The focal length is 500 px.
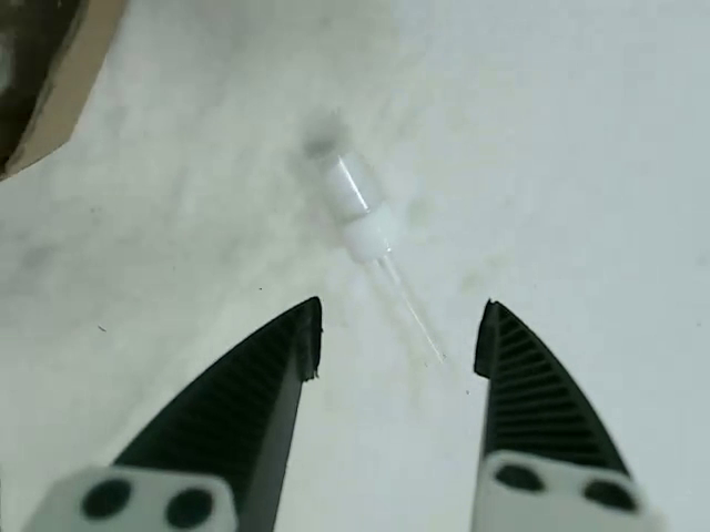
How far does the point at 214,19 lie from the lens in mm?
187

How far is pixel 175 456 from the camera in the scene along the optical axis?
0.09 m

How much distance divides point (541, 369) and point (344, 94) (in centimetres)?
14.2

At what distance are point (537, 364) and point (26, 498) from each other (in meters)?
0.26

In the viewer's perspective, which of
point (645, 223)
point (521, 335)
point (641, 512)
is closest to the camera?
point (641, 512)

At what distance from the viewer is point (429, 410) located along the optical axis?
26.5 cm

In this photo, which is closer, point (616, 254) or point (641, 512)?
point (641, 512)

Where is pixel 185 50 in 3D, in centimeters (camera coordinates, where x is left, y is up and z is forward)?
(6.7, 8.1, 18.9)

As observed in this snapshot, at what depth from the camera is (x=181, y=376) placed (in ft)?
0.77

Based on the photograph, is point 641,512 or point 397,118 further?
point 397,118

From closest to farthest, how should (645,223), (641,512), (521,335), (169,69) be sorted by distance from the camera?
(641,512) < (521,335) < (169,69) < (645,223)

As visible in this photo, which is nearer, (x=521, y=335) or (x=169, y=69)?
(x=521, y=335)

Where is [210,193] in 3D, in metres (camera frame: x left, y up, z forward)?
(0.065, 0.031, 0.209)

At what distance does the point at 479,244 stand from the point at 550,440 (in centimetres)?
15.5

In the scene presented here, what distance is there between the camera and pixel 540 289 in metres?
0.25

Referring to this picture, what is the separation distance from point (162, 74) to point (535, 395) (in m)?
0.17

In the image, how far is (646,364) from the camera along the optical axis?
0.908 feet

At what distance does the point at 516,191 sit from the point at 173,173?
5.88 inches

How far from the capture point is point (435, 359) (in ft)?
0.83

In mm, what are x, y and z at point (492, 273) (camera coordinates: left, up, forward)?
(-62, -3, 242)

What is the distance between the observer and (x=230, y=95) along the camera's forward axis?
198 mm

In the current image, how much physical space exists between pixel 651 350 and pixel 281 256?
20.7 centimetres

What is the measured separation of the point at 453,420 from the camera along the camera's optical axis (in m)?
0.27
